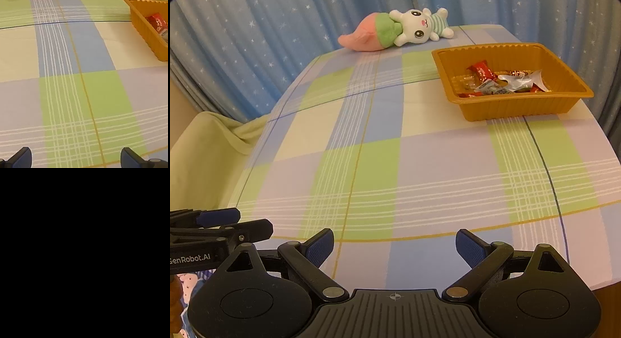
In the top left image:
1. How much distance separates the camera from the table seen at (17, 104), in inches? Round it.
About 12 inches.
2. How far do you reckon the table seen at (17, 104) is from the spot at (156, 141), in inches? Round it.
That's roughly 9 inches.
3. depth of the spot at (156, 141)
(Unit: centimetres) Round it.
30 centimetres from the camera.
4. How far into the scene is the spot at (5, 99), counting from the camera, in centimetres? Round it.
Looks like 32 centimetres.
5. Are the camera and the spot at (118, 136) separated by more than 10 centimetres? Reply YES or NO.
YES
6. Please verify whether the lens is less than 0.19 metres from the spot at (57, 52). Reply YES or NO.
NO
